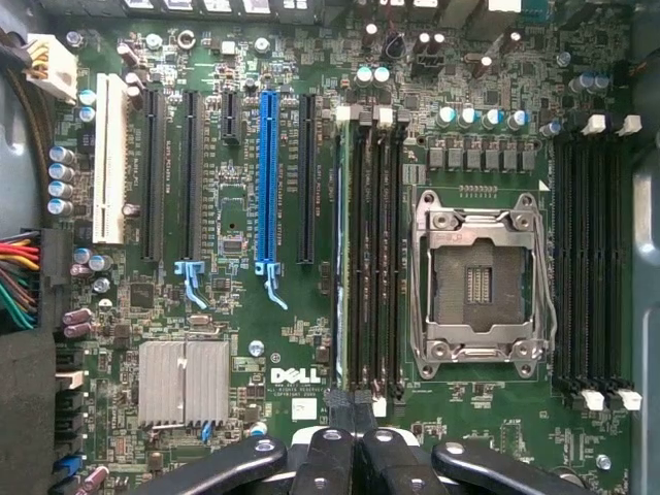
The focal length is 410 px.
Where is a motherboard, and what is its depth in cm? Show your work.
Location: (369, 201)
Edges: (74, 246), (629, 247)
Span in pixels = sqrt((629 - 74)^2 + (247 - 246)^2) = 555 px
Physical span: about 31.1 cm
Distance from the camera = focal length * physical span / span in pixels = 410 * 31.1 / 555 = 23.0 cm
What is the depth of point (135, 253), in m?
0.220
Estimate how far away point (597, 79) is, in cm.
22.6
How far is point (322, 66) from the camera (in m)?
0.227
